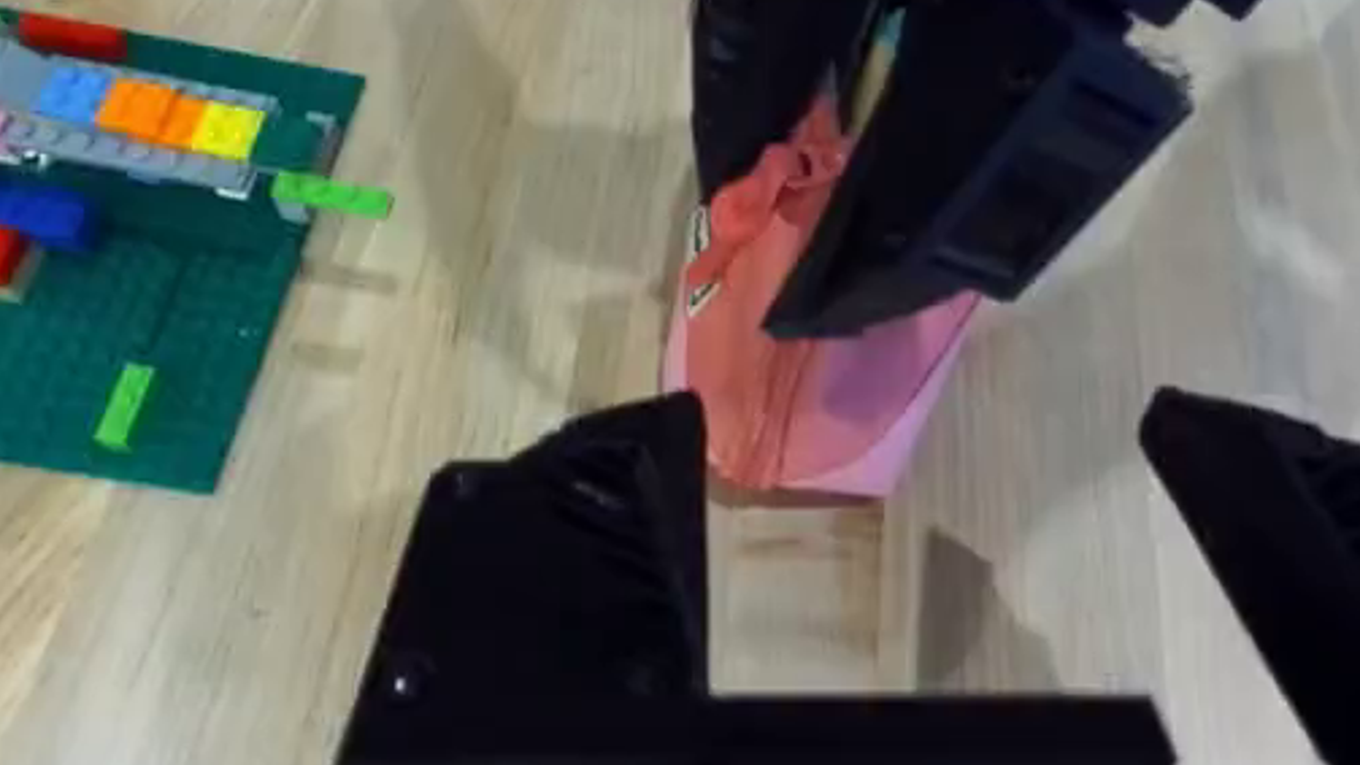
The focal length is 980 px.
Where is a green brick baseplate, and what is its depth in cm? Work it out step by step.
Pixel: (131, 390)
Endpoints: (109, 448), (141, 365)
Size in pixels = √((141 - 109)² + (448 - 365)²) = 89 px
Actual size ≈ 2.5 cm
Depth = focal length · actual size / size in pixels = 980 · 2.5 / 89 = 27.5 cm
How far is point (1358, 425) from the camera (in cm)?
35.4
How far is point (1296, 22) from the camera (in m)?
0.445
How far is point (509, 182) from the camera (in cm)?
34.9
